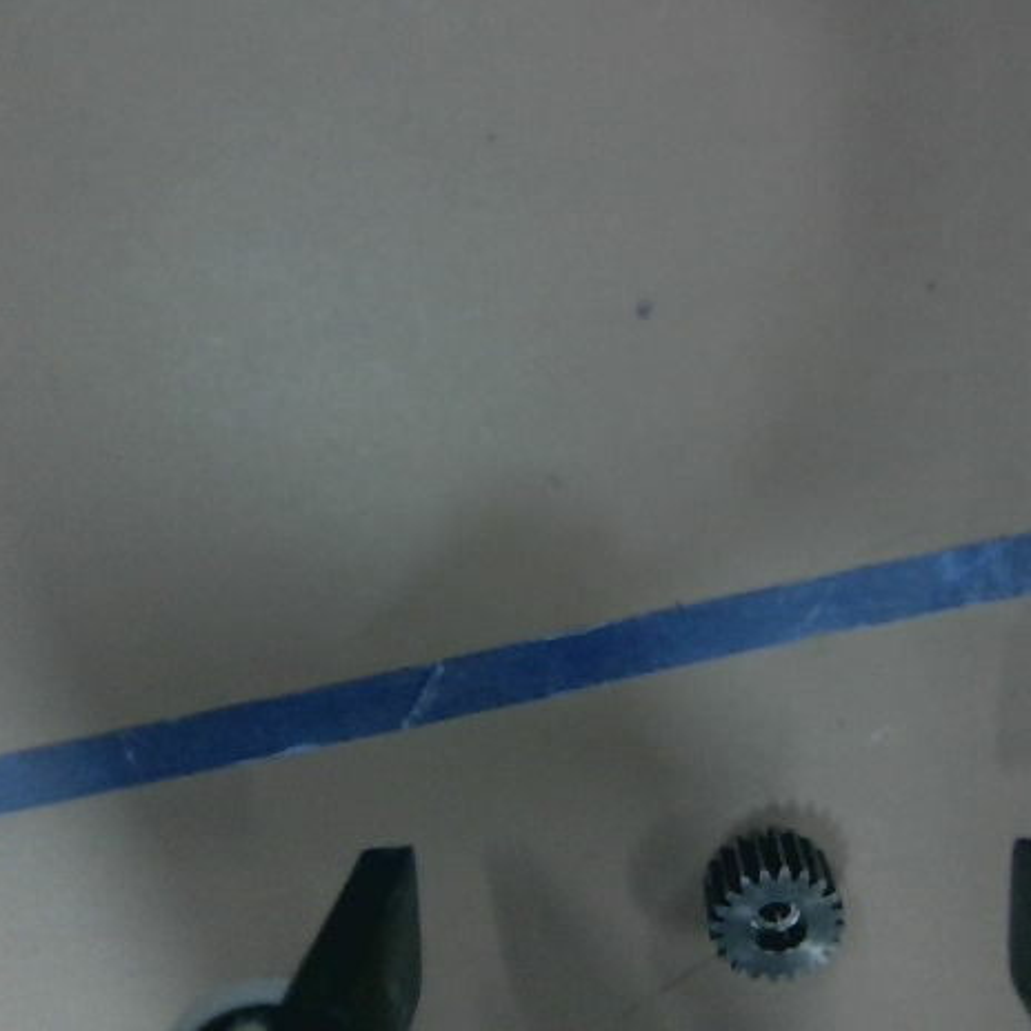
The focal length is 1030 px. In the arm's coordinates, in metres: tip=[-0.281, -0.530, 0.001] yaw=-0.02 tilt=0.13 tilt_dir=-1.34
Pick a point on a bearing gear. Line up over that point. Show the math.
Bearing gear: pixel (772, 925)
Where the gripper would land: (701, 832)
Gap right in the image ≈ 0.011 m
Gap up in the image ≈ -0.013 m
Image right, in the arm's axes = (cos(yaw), sin(yaw)) = (cos(-0.02), sin(-0.02)) = (1.000, -0.020)
Image up, in the arm's axes = (-sin(yaw), cos(yaw)) = (0.020, 1.000)
Move = gap right · image right + gap up · image up = 0.011 · (1.000, -0.020) + (-0.013) · (0.020, 1.000) = (0.011, -0.013) m
Goal = tip + move = (-0.281, -0.530) + (0.011, -0.013) = (-0.270, -0.543) m
Length of the move = √(0.011² + (-0.013)²) = 0.017 m
Lined up before moving (within 0.02 m)? 0.017 < 0.02, so yes
